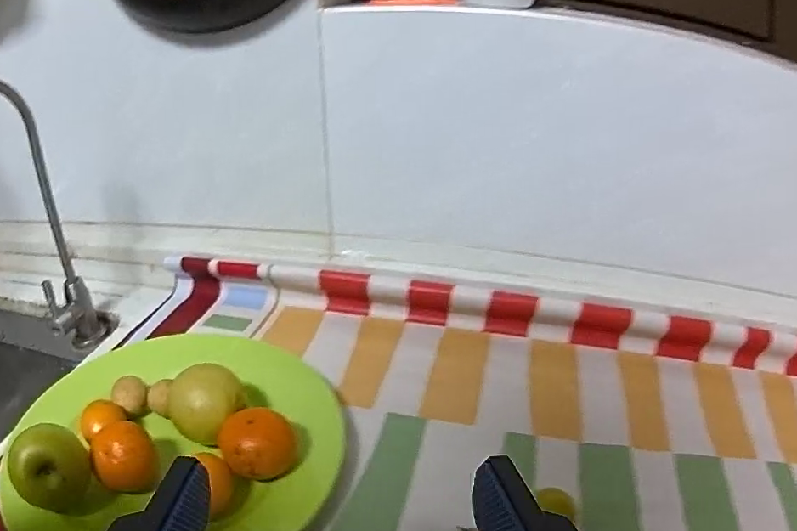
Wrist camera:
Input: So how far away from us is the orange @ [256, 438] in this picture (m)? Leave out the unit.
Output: 0.270
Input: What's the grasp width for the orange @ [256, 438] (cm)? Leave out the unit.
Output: 4.1
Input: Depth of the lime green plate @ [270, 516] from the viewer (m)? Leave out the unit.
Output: 0.258
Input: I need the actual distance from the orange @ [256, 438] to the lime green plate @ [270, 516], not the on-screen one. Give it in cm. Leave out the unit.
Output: 4.2
